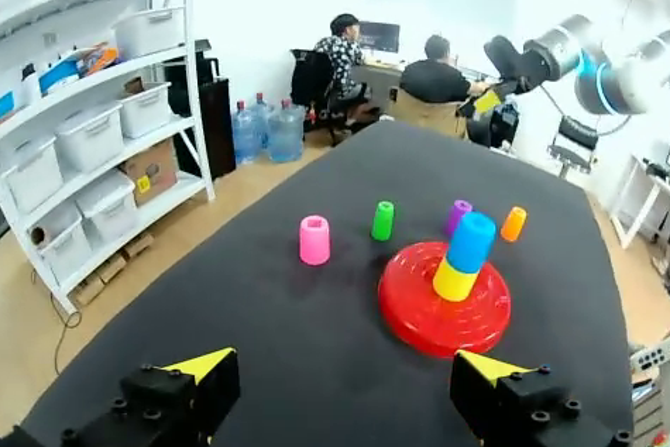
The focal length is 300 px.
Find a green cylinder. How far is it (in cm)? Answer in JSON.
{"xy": [381, 231], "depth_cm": 42.8}
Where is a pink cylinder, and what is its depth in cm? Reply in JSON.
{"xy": [312, 229], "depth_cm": 36.3}
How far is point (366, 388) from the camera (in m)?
0.267
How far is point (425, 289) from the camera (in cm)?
33.8
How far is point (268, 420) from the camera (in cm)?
23.3
